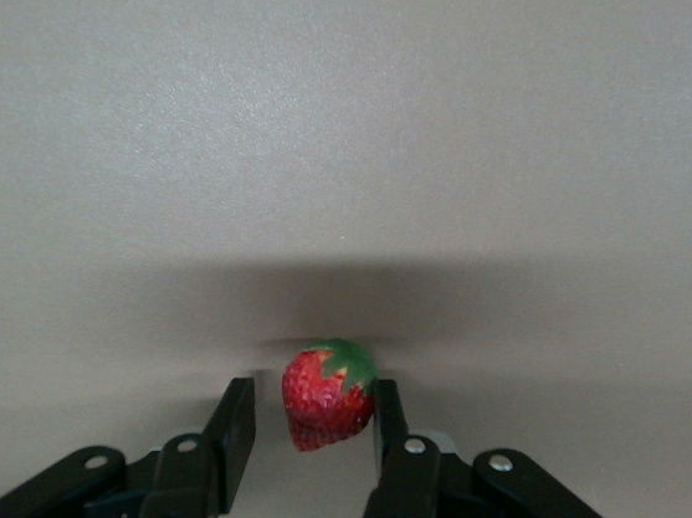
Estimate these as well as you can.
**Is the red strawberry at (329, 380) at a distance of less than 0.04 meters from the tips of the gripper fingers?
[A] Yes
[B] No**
[A] Yes

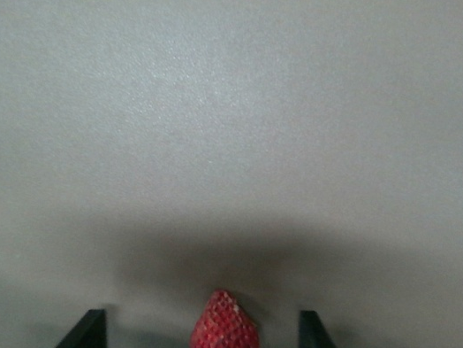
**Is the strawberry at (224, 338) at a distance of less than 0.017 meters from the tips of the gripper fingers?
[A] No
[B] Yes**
[A] No

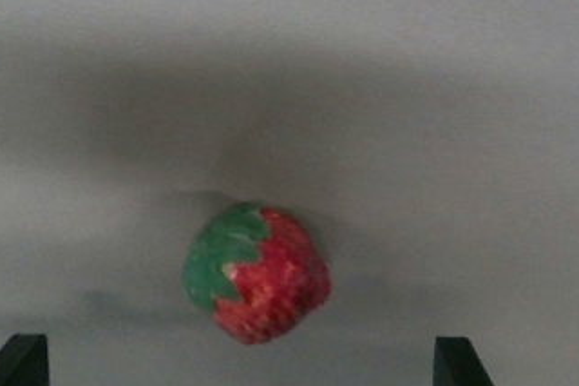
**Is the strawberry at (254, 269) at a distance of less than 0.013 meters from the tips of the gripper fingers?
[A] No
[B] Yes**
[A] No

